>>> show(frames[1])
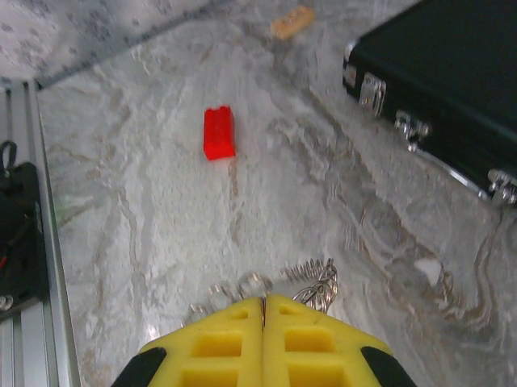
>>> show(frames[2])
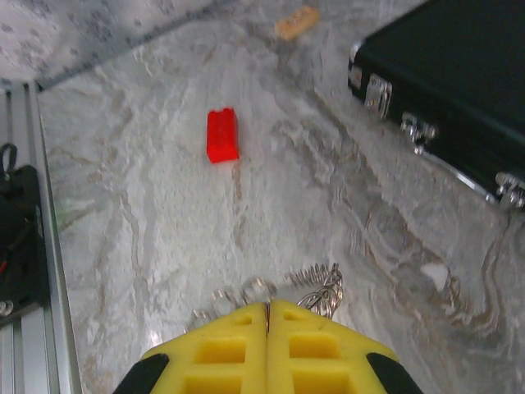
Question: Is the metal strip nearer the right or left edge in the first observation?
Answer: Left

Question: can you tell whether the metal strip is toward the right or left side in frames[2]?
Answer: Left

